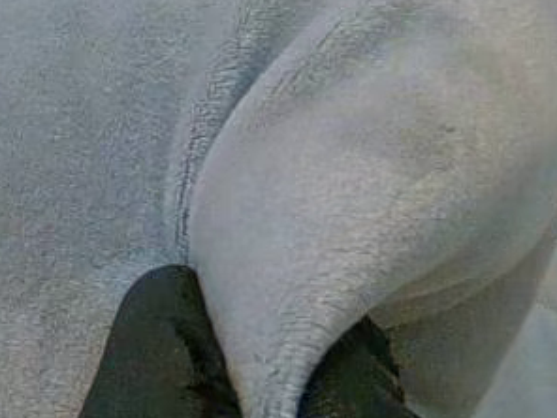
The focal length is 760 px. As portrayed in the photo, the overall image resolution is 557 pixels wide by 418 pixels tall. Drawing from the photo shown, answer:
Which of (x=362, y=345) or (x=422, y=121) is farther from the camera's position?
(x=422, y=121)

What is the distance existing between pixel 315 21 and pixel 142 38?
0.025 m

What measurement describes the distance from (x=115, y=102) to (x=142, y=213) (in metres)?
0.017

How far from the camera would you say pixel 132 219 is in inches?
3.93

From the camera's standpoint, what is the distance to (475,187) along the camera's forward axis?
0.092 m

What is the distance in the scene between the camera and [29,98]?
105 millimetres

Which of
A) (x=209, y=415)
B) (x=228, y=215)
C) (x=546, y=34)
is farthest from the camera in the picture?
(x=546, y=34)

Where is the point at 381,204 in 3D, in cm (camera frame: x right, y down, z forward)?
(1.0, 0.0, 8.2)

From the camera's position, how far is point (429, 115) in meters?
0.096

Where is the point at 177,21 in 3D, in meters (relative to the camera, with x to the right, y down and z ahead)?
(-0.015, -0.027, 0.111)

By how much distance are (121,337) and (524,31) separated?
0.264 feet

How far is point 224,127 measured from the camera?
0.100 metres

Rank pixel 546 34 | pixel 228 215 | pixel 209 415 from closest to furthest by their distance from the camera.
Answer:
pixel 209 415, pixel 228 215, pixel 546 34

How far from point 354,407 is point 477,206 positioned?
0.112ft

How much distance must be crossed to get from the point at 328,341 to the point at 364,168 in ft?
0.073

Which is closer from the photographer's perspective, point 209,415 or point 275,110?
point 209,415

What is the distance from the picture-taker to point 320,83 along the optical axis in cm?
9.8

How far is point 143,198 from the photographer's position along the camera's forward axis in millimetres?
101

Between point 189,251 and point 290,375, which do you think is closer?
point 290,375

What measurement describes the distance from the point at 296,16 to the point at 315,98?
0.053 feet

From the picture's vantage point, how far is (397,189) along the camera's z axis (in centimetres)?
8.4

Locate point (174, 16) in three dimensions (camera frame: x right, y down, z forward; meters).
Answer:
(-0.015, -0.027, 0.111)

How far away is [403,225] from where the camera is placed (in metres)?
0.081
